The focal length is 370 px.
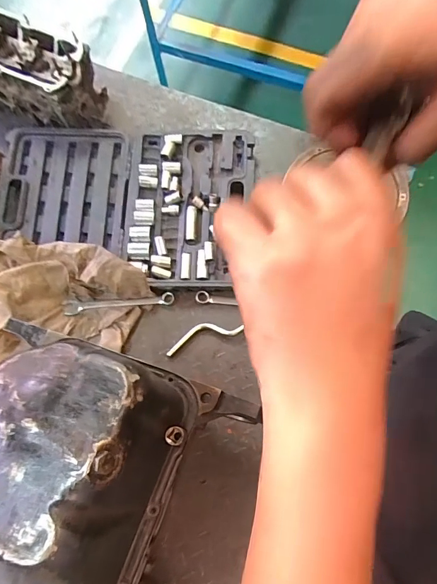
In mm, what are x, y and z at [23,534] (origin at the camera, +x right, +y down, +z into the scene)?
(-169, 214, 297)

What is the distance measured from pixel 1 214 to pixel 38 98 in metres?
0.258

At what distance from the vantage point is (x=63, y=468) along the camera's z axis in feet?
1.034

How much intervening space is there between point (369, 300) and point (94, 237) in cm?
81.6

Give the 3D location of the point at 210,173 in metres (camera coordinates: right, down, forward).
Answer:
(-0.009, -0.233, 0.891)

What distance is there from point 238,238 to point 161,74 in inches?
80.09

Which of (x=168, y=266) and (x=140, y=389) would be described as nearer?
(x=140, y=389)

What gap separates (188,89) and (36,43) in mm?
1088

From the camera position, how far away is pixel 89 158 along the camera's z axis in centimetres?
96.4

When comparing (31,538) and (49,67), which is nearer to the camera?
(31,538)

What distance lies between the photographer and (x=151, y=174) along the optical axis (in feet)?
2.969

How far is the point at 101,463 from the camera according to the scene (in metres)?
0.313

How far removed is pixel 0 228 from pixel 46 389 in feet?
2.101

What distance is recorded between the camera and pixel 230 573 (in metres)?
0.566

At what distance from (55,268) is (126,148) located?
324 mm

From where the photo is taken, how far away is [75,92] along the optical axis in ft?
3.148

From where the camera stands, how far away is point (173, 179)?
88.8 centimetres

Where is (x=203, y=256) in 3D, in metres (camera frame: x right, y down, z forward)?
(-0.023, -0.054, 0.807)

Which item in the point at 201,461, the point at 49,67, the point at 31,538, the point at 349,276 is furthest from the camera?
the point at 49,67

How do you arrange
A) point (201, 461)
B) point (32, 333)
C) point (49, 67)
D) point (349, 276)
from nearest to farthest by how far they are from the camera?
point (349, 276) → point (32, 333) → point (201, 461) → point (49, 67)

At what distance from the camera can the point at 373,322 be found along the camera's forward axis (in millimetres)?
158

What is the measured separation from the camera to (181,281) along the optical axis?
0.792 m
